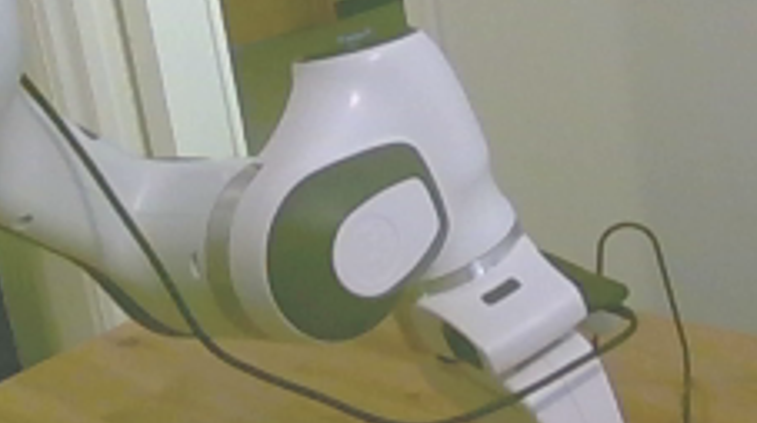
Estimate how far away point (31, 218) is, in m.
0.627
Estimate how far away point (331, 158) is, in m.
0.634
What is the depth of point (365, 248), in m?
0.620
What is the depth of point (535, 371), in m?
0.670
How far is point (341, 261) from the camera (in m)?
0.611
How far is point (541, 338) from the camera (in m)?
0.667
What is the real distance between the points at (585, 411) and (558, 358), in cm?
3.0
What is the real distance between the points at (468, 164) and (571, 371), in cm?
12.0
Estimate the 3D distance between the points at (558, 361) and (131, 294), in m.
0.227
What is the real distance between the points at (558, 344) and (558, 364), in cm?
1.2
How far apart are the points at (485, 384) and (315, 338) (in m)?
0.152
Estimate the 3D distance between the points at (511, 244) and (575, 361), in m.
0.075
